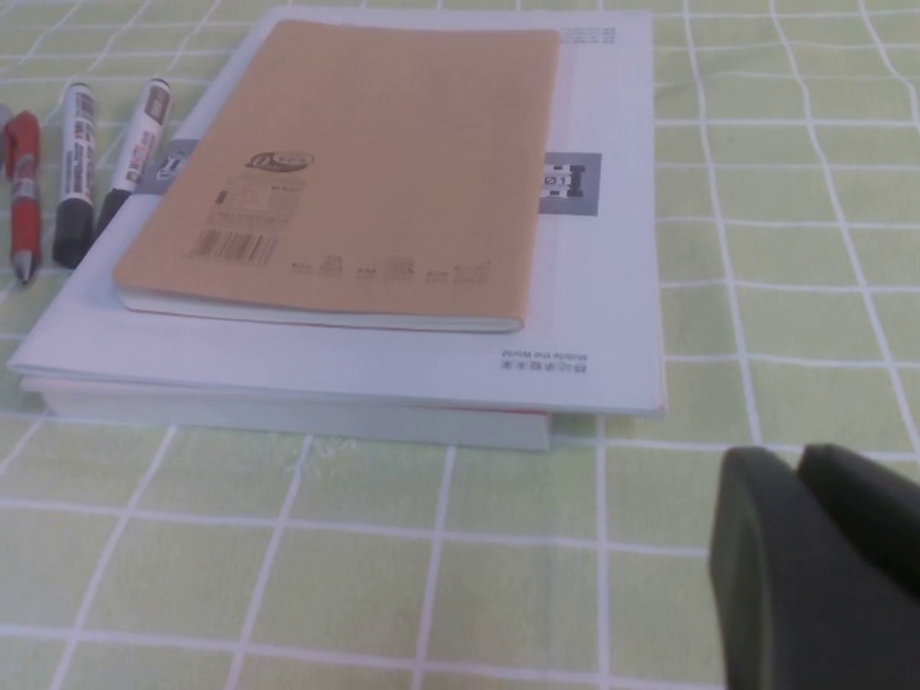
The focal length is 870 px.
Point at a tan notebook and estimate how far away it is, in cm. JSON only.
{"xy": [360, 190], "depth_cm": 33.6}
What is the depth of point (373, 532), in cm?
25.7
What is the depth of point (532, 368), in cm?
27.3
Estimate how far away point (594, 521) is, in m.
0.26
